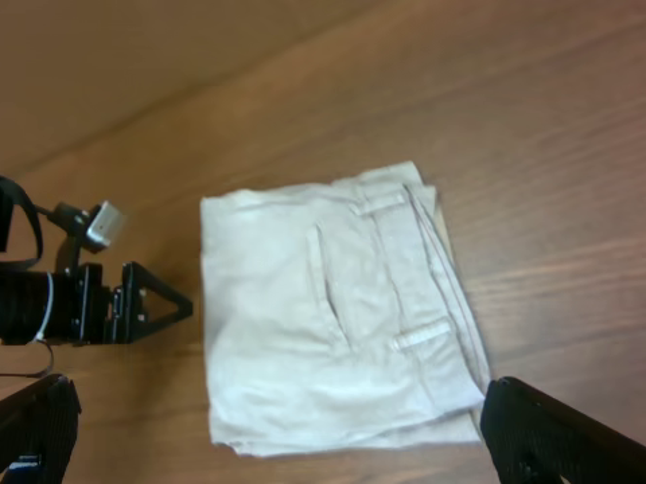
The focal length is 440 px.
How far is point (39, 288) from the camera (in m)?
0.352
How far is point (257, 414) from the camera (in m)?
0.435
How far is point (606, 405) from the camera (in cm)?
35.4
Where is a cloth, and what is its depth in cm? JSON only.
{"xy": [347, 362], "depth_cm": 41.1}
